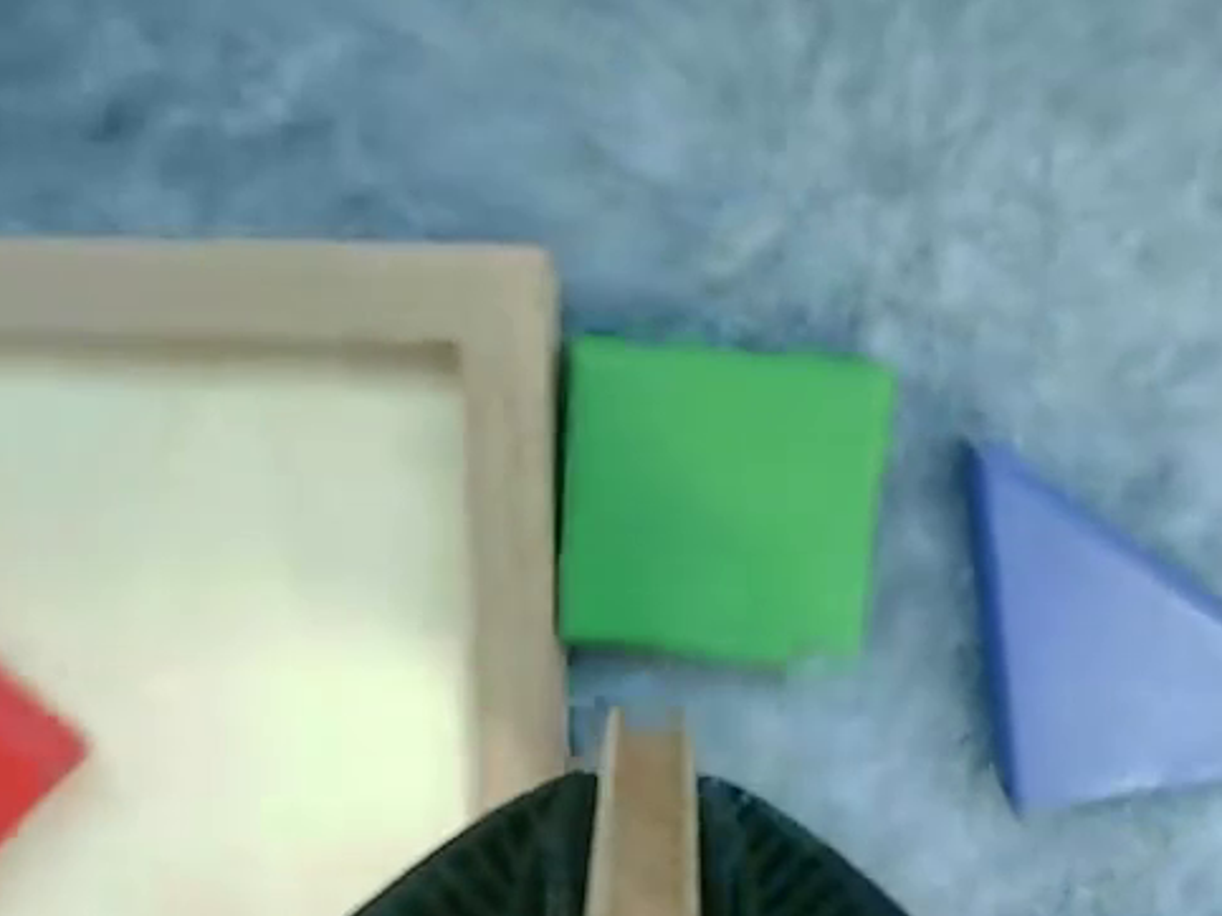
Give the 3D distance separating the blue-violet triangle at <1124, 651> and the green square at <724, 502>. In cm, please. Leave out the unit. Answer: 5.3
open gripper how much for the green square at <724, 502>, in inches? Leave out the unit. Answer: 1.4
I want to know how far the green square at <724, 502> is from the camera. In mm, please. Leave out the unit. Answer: 129
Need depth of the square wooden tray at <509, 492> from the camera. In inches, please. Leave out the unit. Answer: 5.1
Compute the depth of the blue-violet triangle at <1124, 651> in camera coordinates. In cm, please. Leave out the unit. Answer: 13.9
